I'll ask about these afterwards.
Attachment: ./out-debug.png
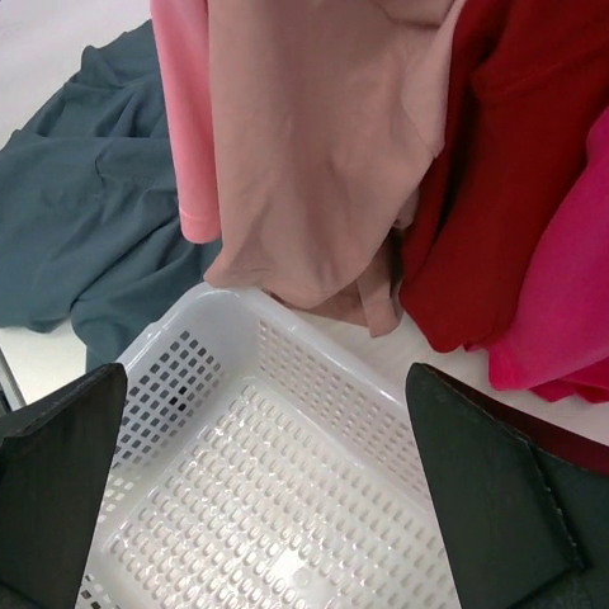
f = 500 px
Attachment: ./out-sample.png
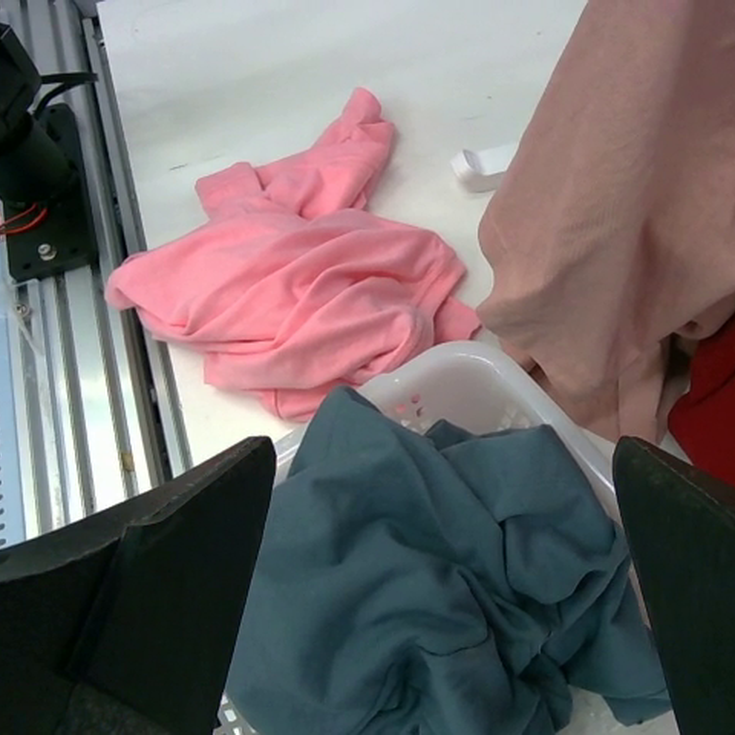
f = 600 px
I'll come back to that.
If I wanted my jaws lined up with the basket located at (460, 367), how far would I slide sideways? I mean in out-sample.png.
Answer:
Right by 0.9 cm.
